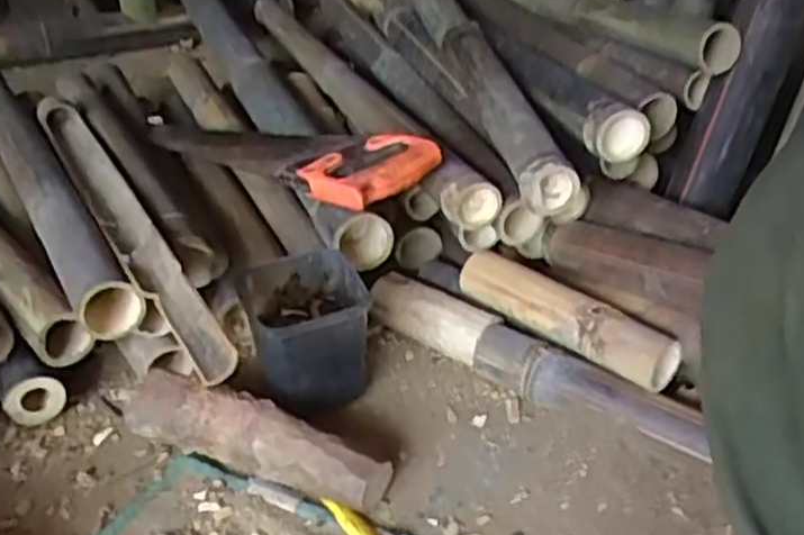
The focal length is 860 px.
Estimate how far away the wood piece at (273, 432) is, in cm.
79.1
